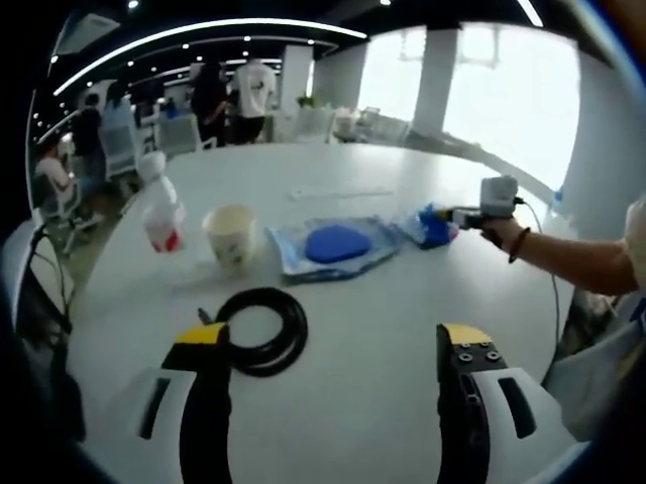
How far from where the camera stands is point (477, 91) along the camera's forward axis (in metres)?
1.637

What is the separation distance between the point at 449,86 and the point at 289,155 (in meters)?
2.639

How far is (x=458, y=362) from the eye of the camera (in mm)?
67

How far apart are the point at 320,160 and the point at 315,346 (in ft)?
2.170

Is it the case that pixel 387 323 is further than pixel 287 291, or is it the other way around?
pixel 287 291

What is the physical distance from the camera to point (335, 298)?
0.264 m

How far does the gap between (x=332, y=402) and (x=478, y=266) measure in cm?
35.8

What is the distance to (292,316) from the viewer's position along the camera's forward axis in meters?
0.228

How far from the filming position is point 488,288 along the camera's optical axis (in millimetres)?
297

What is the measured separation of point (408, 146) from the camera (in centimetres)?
237.2

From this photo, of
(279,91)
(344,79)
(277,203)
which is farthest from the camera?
(279,91)

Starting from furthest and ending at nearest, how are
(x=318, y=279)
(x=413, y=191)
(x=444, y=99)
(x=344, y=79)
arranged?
(x=344, y=79)
(x=444, y=99)
(x=413, y=191)
(x=318, y=279)

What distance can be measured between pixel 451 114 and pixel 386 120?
89.1 centimetres

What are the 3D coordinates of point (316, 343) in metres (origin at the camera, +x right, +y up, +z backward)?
(-0.016, -0.115, -0.210)

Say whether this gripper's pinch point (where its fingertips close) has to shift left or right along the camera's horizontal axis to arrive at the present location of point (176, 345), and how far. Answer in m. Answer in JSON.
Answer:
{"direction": "left", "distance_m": 0.072}

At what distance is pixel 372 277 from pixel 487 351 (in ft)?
0.771

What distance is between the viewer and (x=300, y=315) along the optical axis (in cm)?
23.1

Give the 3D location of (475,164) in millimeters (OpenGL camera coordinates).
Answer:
(1223, 610, -1444)

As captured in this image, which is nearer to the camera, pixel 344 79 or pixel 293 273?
pixel 293 273

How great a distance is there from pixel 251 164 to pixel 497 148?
242.7 cm

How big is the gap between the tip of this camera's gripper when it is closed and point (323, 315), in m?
0.125

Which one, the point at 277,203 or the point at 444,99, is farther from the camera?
the point at 444,99

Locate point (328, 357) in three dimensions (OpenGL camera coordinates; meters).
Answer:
(-0.003, -0.125, -0.198)

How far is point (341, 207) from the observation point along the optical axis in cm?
46.6

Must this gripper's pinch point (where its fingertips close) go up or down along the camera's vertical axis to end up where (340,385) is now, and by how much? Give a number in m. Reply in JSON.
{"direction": "down", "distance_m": 0.095}

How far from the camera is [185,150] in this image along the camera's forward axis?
1666mm

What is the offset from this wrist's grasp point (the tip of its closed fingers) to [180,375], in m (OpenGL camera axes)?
(-0.058, -0.005, 0.069)
